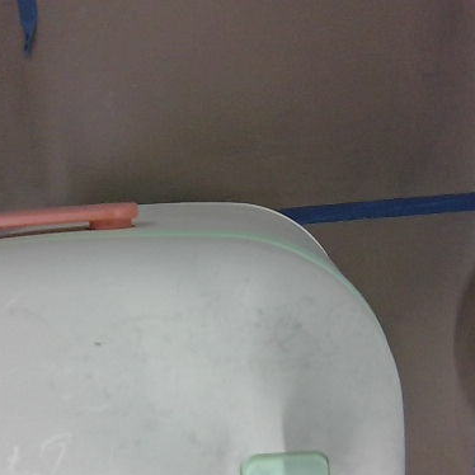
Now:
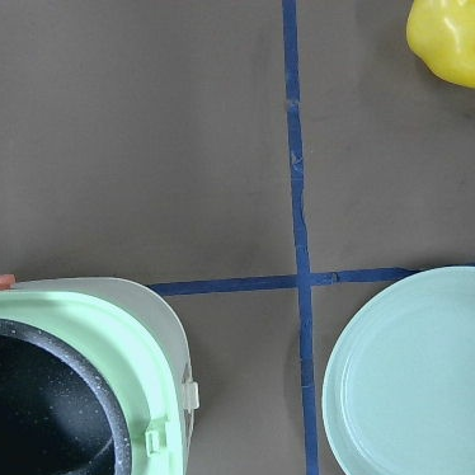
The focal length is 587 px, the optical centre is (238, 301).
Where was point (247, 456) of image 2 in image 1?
hidden
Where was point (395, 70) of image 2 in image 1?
out of view
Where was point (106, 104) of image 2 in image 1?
out of view
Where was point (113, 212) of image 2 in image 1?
[228, 108]
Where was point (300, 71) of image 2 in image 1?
out of view
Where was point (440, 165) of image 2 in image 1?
out of view
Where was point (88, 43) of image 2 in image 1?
out of view
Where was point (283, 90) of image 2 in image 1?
out of view
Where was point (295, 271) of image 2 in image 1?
out of view
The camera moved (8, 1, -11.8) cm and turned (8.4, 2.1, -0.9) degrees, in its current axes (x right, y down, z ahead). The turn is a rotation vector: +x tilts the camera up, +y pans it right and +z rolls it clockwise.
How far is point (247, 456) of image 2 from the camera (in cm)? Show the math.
In image 1: hidden, so can't triangulate
Estimated depth ≈ 47.4 cm
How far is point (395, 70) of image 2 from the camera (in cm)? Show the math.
In image 1: out of view, so can't triangulate
Estimated depth ≈ 43.7 cm
